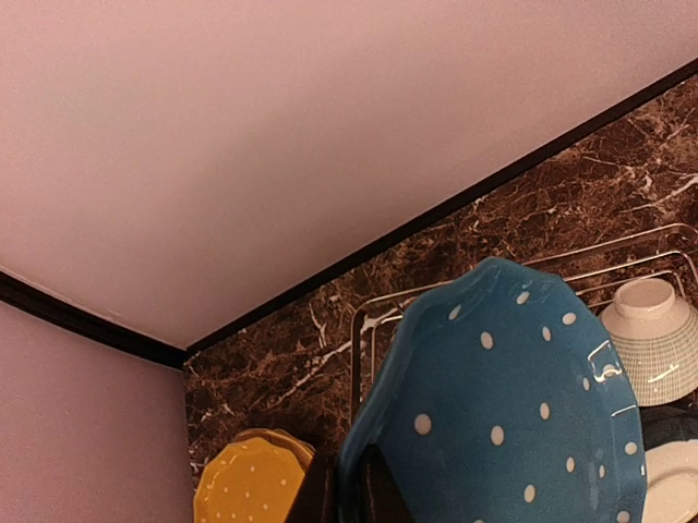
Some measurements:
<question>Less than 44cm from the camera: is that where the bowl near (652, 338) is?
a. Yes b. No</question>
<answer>a</answer>
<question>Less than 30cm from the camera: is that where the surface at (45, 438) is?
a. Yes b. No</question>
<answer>b</answer>
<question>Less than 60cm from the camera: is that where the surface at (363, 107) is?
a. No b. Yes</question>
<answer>b</answer>
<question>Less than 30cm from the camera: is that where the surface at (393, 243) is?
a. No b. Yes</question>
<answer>a</answer>
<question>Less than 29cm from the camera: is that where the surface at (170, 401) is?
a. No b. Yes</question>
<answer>a</answer>
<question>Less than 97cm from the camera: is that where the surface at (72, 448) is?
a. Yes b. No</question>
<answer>a</answer>
